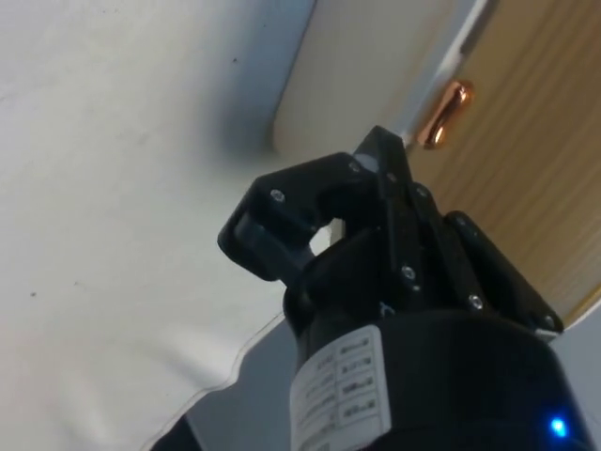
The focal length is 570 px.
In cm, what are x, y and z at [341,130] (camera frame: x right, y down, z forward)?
(2.7, -7.4, 39.8)

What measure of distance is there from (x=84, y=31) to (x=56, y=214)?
14.8cm

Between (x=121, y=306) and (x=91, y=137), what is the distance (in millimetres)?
215

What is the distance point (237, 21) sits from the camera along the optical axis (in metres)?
0.391

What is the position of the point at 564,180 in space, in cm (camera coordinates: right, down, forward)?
(14.2, -3.0, 31.1)

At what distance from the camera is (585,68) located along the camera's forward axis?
28.1 cm

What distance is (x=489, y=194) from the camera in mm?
336

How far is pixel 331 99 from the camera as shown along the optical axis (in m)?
0.405

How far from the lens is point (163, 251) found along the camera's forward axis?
1.740 ft

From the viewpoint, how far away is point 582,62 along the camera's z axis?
0.922ft

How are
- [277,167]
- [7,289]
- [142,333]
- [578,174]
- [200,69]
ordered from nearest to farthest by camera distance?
[578,174] → [200,69] → [7,289] → [277,167] → [142,333]

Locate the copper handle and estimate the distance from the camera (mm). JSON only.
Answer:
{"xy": [447, 111], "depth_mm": 323}

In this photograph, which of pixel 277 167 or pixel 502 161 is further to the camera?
pixel 277 167

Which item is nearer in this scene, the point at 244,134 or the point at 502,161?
the point at 502,161

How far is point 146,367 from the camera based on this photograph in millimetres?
675

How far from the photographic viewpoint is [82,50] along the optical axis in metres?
0.346

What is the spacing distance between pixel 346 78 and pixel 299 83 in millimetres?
61

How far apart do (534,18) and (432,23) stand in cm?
5.6
